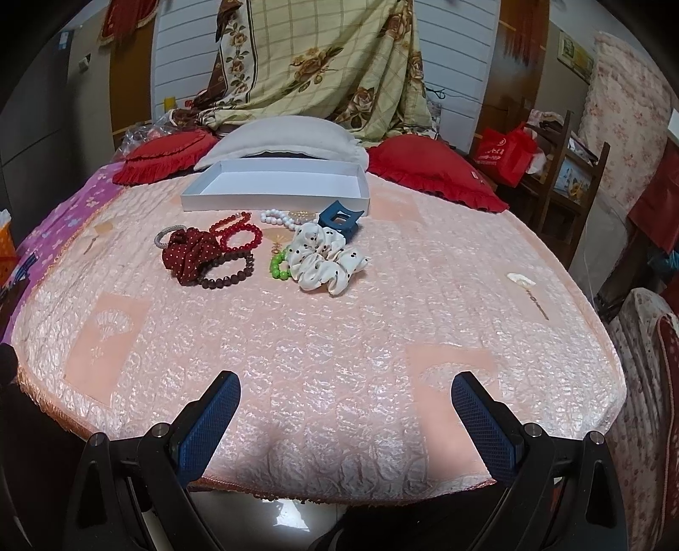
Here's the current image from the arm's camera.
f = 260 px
Using depth, how far is the pink bedspread at x=340, y=339 from the spot at pixel x=197, y=166? Answer in millimeters. Answer in a sentence.
The Euclidean distance from the pink bedspread at x=340, y=339 to the spot at pixel x=197, y=166 measures 581 mm.
Are the camera and the pink bedspread at x=340, y=339 more than 600 mm apart? (yes/no)
no
How far does the camera sit from the spot at pixel x=554, y=284? Answer in millimeters. Answer in a sentence.
Measured from the camera, the spot at pixel x=554, y=284 is 369 mm away.
Which is farther away in this picture, the spot at pixel x=512, y=136 or the spot at pixel x=292, y=464? Answer in a sentence.
Comparing the spot at pixel x=512, y=136 with the spot at pixel x=292, y=464, the object at greater depth is the spot at pixel x=512, y=136.
